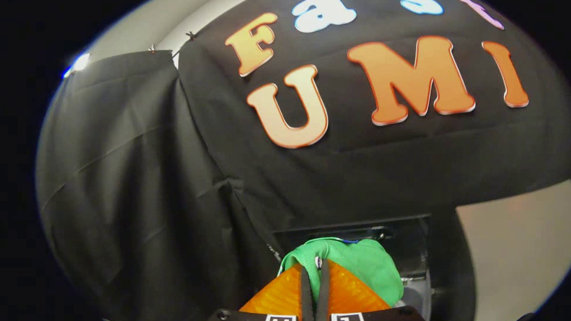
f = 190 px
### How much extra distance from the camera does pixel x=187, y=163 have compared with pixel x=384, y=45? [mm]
298

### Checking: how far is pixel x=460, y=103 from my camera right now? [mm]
381

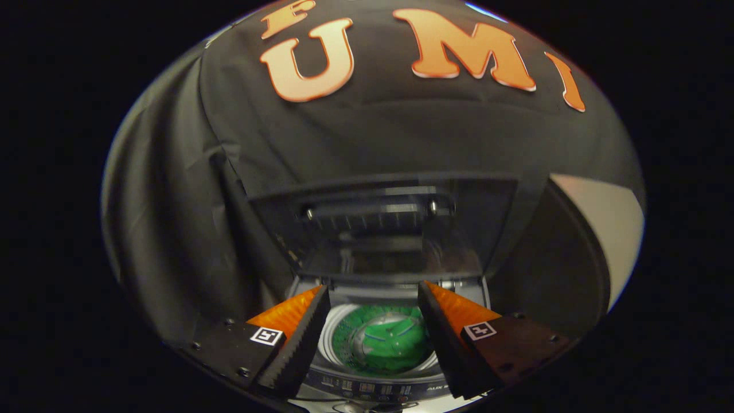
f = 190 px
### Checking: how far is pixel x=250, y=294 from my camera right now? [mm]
565

